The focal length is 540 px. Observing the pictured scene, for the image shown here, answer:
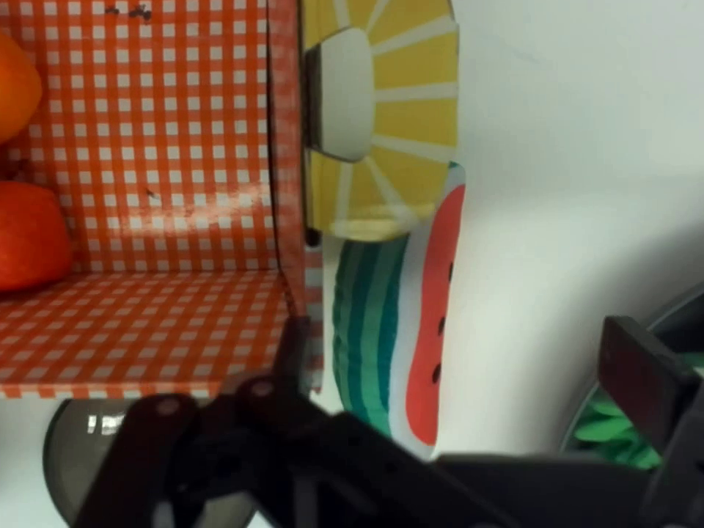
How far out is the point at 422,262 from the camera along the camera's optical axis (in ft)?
0.67

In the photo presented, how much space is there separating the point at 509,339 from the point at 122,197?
0.648 ft

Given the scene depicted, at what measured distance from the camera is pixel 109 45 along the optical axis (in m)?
0.24

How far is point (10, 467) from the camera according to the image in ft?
0.93

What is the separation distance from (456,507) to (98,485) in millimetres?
58

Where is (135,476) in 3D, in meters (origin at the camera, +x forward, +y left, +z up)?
(0.089, 0.036, -0.035)

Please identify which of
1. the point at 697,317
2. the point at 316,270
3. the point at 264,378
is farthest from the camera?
the point at 697,317

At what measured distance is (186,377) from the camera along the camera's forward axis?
17.2cm

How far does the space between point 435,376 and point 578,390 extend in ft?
0.31

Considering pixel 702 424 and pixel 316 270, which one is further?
pixel 316 270

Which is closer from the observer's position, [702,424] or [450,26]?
[702,424]

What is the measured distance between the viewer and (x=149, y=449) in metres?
0.10

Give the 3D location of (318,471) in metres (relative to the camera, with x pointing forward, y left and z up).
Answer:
(0.089, 0.006, -0.035)

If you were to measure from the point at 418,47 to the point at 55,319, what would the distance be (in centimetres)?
17.0

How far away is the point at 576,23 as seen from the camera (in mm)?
238

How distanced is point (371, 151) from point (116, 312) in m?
0.13

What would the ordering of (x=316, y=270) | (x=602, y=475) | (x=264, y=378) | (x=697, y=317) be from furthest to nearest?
(x=697, y=317) → (x=316, y=270) → (x=264, y=378) → (x=602, y=475)

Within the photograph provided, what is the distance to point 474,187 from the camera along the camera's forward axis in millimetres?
252

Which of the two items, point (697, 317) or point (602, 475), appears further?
point (697, 317)

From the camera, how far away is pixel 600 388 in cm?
23.7

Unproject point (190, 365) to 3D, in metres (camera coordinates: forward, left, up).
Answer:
(0.178, 0.054, -0.034)

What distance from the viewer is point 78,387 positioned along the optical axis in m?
0.17
